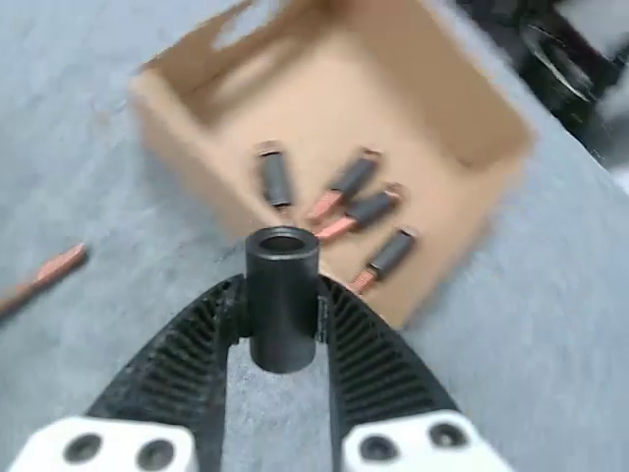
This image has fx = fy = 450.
How much distance separates the camera from the short black cylindrical sleeve at 283,339? In cm, please. 12.7
Depth estimate for the spot at 626,364, please. In cm, please. 36.1
Need depth of the spot at 96,121 from the camera. In cm, please. 27.9
please estimate depth for the spot at 627,148
In cm, please. 88.5
How far is the spot at 626,364 located from the short black cylindrical sleeve at 283,339? In cm, please. 36.2
Depth estimate for the spot at 621,349, please. In cm, please. 36.3
the depth at the spot at 161,365? In cm, please. 9.6
